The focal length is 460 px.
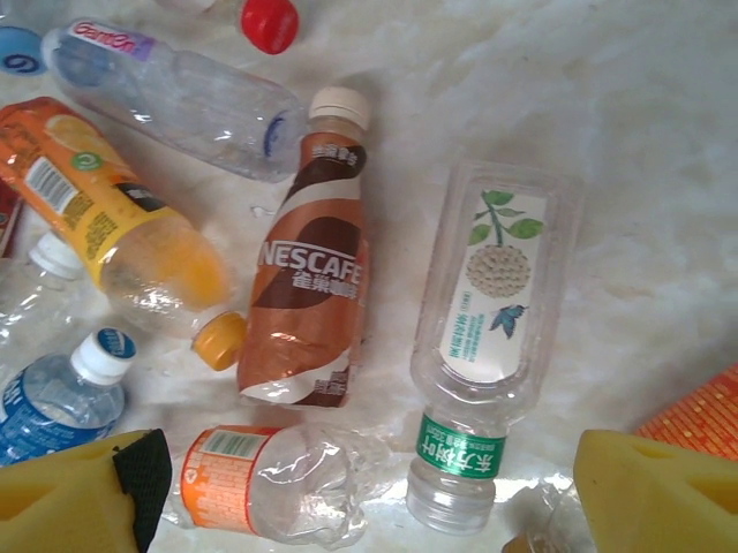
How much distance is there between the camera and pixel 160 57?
24.8 centimetres

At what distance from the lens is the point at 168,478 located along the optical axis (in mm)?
96

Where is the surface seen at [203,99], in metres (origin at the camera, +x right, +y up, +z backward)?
(-0.090, 0.099, -0.245)

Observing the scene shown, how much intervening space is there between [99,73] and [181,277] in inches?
5.17

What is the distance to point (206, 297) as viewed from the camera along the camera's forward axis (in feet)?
0.812

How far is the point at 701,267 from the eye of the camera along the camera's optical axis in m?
0.210

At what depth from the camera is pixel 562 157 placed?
230 millimetres

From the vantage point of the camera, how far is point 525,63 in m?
0.236

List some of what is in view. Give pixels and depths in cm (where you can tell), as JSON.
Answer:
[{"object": "green band", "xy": [460, 447]}, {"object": "crushed orange-labelled bottle", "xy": [261, 490], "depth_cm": 21.1}]

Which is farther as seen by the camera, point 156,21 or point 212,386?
point 156,21

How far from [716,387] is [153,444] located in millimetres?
203

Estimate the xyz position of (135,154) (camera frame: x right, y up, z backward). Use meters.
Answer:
(-0.161, 0.087, -0.311)

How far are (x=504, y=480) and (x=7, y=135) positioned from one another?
33.8cm

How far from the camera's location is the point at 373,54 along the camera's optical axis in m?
0.262

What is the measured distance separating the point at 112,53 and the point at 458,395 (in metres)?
0.262

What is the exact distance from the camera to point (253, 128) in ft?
0.791

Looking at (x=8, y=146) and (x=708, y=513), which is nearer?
(x=708, y=513)

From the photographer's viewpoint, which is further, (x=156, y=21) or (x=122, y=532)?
(x=156, y=21)
